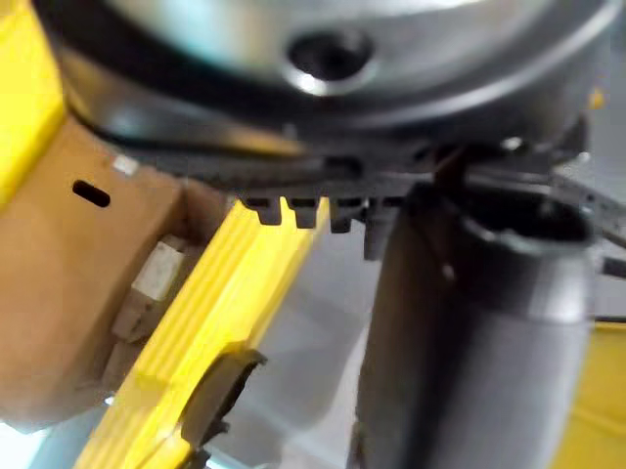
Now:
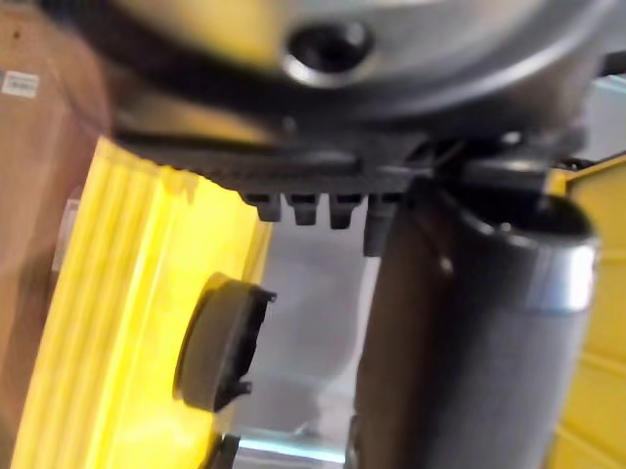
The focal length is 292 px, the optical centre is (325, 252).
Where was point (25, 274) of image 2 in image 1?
[115, 282]
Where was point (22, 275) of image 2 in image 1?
[113, 282]
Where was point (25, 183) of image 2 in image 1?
[138, 226]
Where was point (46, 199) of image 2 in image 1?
[146, 239]
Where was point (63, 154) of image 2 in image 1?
[166, 214]
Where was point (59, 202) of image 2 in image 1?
[152, 242]
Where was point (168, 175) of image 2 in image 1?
[232, 286]
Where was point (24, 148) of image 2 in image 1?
[145, 204]
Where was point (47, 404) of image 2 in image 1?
[132, 382]
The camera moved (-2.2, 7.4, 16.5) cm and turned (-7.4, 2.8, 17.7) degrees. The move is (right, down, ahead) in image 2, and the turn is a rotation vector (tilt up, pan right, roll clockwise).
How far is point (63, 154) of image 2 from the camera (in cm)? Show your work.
Same point in image 1: (166, 214)
Lens distortion: small
Corrected for the turn = (166, 214) rotated by (7.4, -2.8, -17.7) degrees = (134, 229)
Shift in y = 229 − 154 = 75 px
Pixels from centre = 229 − 252 = -23 px
Depth = (focal length × move down − pixels from centre × move ahead) / shift = (292 × 7.4 − (-23) × 16.5) / 75 = (2160.8 − (-379.5)) / 75 = 2540.3 / 75 = 33.9 cm
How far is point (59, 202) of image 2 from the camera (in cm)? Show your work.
Same point in image 1: (152, 242)
Lens distortion: small
Corrected for the turn = (152, 242) rotated by (7.4, -2.8, -17.7) degrees = (132, 261)
Shift in x = 132 − 59 = 73 px
Pixels from centre = 132 − 325 = -193 px
Depth = (focal length × move right − pixels from centre × move ahead) / shift = (292 × (-2.2) − (-193) × 16.5) / 73 = (-642.4 − (-3184.5)) / 73 = 2542.1 / 73 = 34.8 cm
